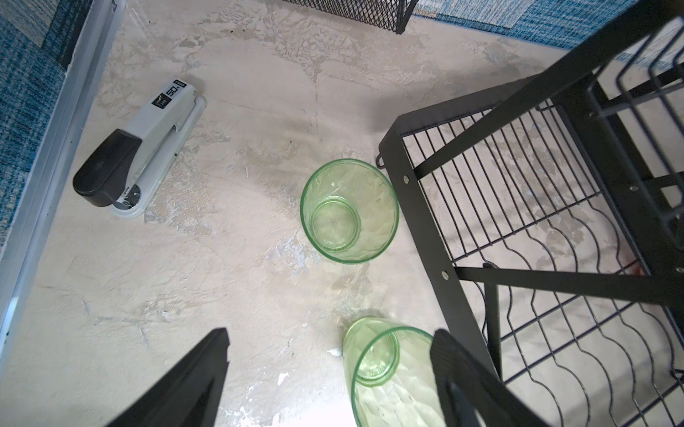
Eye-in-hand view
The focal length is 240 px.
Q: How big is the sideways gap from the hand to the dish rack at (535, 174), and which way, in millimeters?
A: Right by 274 mm.
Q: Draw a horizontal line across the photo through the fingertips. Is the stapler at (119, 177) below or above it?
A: Above.
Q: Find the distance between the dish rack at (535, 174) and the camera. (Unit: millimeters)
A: 318 mm.
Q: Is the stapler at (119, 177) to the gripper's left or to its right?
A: Left.
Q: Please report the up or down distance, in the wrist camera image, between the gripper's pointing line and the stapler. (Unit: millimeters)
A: Up by 13 mm.
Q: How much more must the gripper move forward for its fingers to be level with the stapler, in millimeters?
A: 144 mm.
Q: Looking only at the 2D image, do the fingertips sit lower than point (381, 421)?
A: No.
